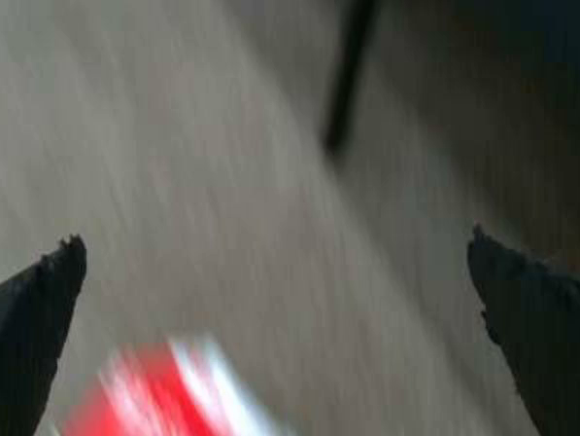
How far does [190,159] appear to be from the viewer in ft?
1.677

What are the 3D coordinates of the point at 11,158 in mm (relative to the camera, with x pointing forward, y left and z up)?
(473, 293, 48)

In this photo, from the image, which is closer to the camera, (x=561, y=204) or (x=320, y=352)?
(x=320, y=352)

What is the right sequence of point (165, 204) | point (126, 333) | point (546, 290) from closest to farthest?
1. point (546, 290)
2. point (126, 333)
3. point (165, 204)

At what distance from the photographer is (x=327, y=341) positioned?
1.344 ft

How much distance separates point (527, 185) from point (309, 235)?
253 mm

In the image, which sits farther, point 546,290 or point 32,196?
point 32,196

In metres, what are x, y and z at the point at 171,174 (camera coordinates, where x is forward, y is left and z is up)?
(0.494, 0.126, 0.034)

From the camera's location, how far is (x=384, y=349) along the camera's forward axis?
413 mm

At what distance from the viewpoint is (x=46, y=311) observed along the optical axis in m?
0.096

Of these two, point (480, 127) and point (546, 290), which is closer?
point (546, 290)

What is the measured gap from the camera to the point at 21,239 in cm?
41.7

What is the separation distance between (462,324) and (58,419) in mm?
346

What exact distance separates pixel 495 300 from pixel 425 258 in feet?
1.204

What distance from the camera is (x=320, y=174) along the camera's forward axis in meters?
0.523

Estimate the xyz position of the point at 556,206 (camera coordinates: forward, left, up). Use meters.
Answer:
(0.537, -0.282, 0.008)

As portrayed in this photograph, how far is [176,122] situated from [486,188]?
0.348 metres

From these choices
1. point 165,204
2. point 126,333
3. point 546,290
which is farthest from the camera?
point 165,204

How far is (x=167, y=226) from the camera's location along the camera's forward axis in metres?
0.454

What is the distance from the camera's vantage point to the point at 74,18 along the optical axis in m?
0.606

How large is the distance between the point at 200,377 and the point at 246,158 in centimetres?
22.2

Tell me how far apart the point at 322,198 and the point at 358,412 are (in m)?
0.184

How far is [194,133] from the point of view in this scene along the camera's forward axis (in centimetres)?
53.6
